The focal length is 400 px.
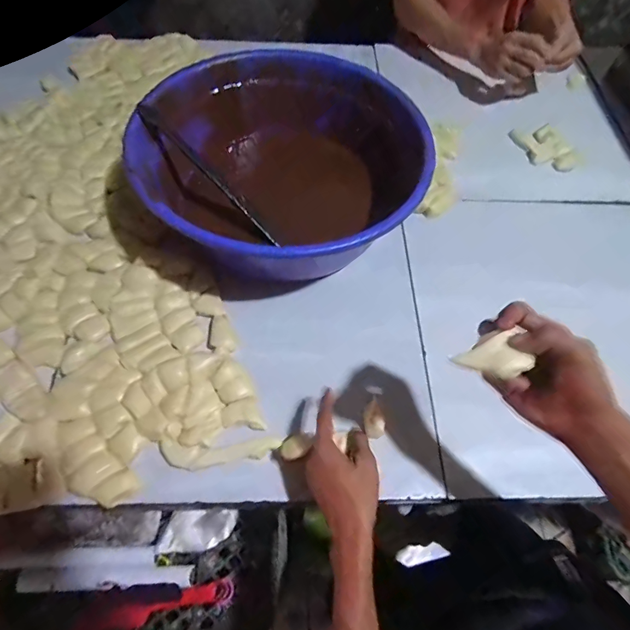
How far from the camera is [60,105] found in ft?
2.555

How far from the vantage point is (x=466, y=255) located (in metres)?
0.742

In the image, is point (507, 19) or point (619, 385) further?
point (507, 19)

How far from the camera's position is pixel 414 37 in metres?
0.980

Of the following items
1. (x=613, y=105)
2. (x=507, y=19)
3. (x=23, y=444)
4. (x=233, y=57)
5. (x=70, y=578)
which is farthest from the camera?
(x=507, y=19)

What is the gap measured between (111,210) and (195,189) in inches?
5.85

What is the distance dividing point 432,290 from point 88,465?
2.022ft

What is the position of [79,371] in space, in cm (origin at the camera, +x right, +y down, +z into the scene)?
(-30.0, 7.2, 50.5)

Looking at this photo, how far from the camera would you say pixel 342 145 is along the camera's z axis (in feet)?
2.324

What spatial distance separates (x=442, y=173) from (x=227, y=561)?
0.737 meters

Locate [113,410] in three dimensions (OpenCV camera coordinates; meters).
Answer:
(-0.246, 0.117, 0.484)

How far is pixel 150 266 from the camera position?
585 mm

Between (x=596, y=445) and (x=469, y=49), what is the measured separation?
87.2 centimetres

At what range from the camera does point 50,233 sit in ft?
1.989

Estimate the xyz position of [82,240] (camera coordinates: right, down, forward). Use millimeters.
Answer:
(-358, -114, 610)

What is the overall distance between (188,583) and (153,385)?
28.3 centimetres

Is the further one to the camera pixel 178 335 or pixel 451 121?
pixel 451 121

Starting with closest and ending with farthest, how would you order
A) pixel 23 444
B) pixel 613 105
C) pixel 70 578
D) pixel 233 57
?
pixel 23 444 → pixel 70 578 → pixel 233 57 → pixel 613 105

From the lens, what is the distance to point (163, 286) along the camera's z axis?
0.574m

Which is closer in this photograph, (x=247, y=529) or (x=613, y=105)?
(x=247, y=529)

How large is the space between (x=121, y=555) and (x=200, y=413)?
0.239 metres

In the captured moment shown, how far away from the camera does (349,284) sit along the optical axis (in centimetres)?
69.2

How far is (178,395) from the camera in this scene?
19.47 inches
